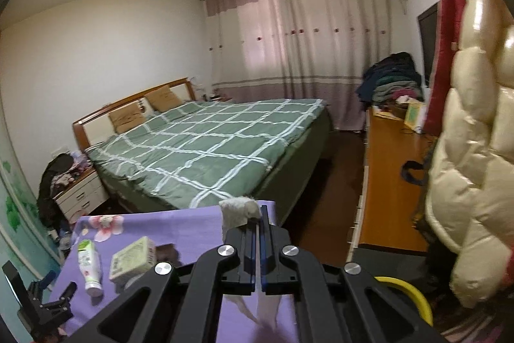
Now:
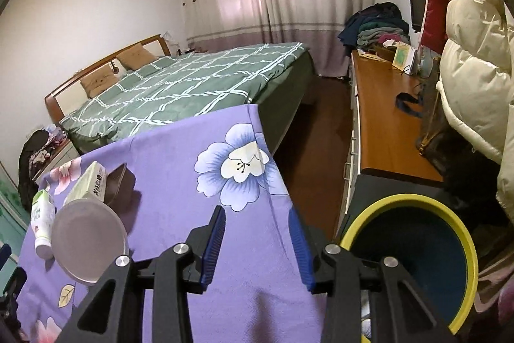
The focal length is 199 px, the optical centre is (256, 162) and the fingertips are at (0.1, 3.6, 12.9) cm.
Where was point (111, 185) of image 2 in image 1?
[158, 255]
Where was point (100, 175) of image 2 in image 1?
[151, 248]
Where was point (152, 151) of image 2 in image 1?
[190, 231]
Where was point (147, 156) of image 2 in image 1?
[186, 236]
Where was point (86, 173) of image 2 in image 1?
[138, 243]
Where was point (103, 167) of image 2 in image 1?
[153, 241]
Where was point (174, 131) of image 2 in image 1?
[207, 217]
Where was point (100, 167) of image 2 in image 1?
[150, 242]
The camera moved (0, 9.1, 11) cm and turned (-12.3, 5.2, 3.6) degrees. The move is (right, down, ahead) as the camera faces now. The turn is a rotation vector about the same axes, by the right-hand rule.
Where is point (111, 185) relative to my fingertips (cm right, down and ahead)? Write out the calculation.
Match in image 1: (158, 255)
Lens distortion: too large to triangulate
Depth ≈ 21.8 cm
Right of the camera ≈ -19.9 cm
Down from the camera ≈ 3.1 cm
From the fingertips = (right, down, depth) - fingertips = (-19.9, 3.1, 21.8) - (0.1, 3.6, 12.9) = (-20.0, -0.5, 8.9) cm
Would closing now pinch that exact spot? no
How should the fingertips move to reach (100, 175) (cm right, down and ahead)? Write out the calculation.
Match in image 1: (151, 248)
Lens distortion: too large to triangulate
Depth ≈ 21.2 cm
Right of the camera ≈ -21.6 cm
Down from the camera ≈ 1.8 cm
From the fingertips = (right, down, depth) - fingertips = (-21.6, 1.8, 21.2) - (0.1, 3.6, 12.9) = (-21.7, -1.8, 8.3) cm
Would closing now pinch that exact spot? no
